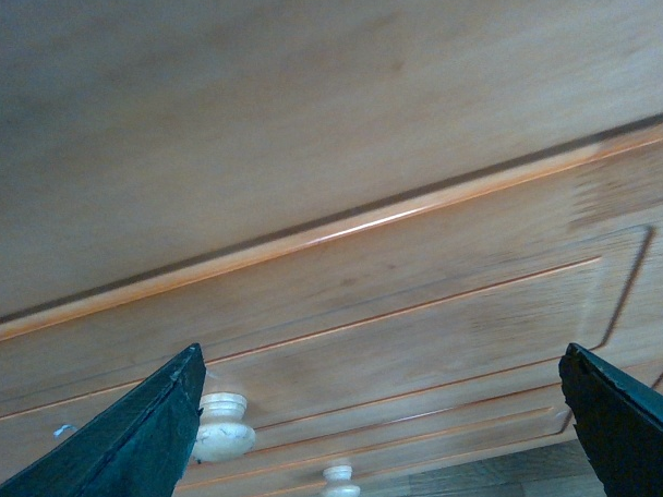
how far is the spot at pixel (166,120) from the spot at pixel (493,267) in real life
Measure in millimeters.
79 mm.
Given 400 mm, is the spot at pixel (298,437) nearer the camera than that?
Yes.
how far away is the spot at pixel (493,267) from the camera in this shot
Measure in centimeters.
10.5 cm.
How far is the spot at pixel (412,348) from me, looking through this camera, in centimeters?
13.6 cm.
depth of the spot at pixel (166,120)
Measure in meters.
0.065 m.
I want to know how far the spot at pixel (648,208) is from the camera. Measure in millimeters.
94 mm.
